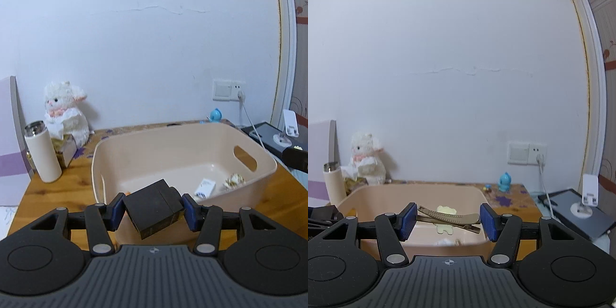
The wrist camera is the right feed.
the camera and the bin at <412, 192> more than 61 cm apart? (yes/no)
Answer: No.
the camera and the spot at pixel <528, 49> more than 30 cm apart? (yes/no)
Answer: Yes.
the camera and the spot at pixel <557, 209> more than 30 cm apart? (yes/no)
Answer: Yes.
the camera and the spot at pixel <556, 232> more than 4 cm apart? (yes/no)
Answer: Yes.
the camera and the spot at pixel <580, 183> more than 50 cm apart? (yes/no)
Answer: Yes.
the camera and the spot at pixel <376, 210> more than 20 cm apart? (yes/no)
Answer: Yes.
